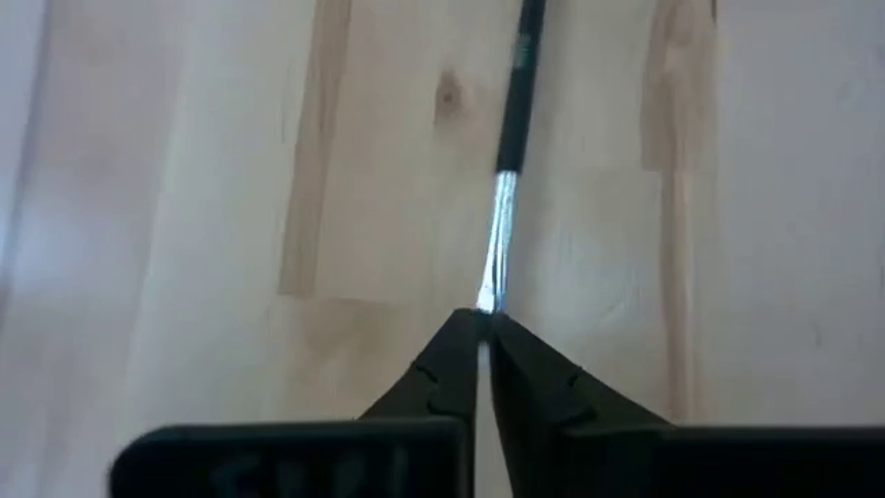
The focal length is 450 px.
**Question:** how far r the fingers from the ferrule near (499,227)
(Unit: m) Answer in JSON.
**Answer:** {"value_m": 0.038}

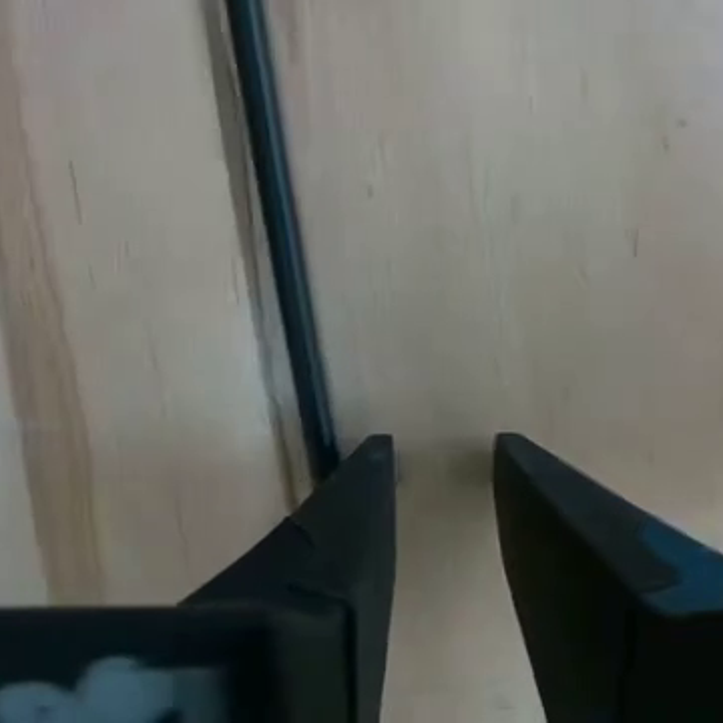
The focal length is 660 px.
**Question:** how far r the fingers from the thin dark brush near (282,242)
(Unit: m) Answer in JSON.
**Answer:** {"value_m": 0.048}

